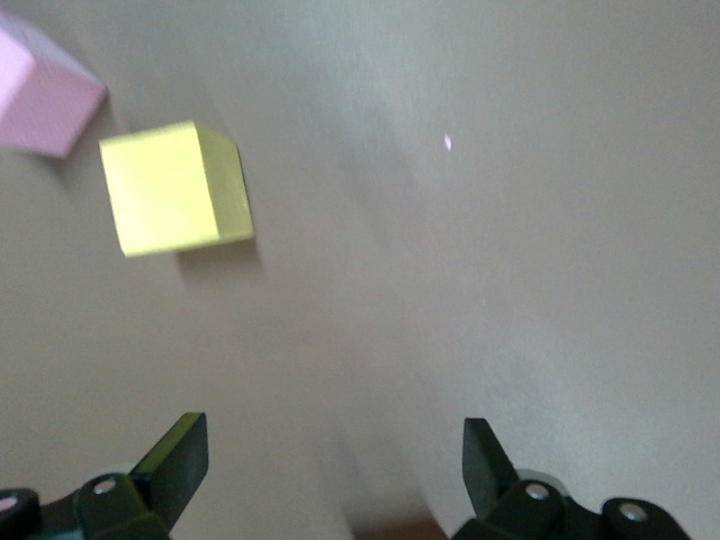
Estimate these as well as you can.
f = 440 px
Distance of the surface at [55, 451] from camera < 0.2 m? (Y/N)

N

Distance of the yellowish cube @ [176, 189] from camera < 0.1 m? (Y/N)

N

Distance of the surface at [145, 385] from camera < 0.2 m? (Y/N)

N

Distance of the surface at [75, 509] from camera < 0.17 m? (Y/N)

Y

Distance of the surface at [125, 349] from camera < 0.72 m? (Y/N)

Y

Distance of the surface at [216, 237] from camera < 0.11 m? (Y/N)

N

